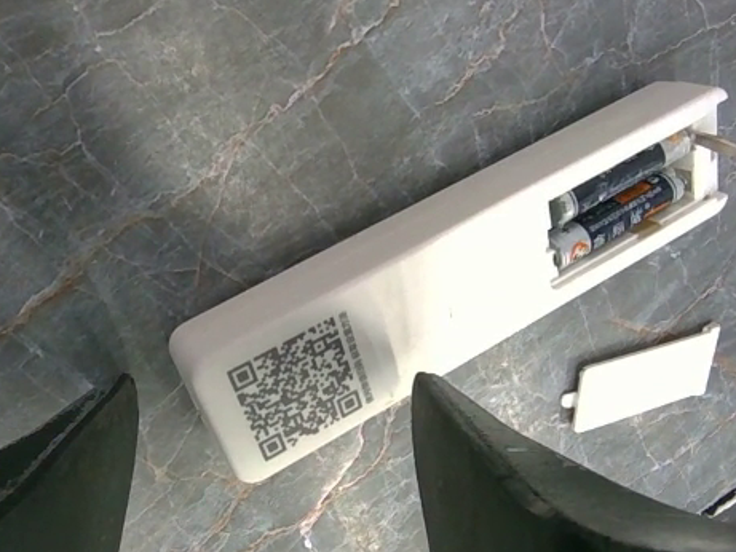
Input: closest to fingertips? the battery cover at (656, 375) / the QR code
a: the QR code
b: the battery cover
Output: a
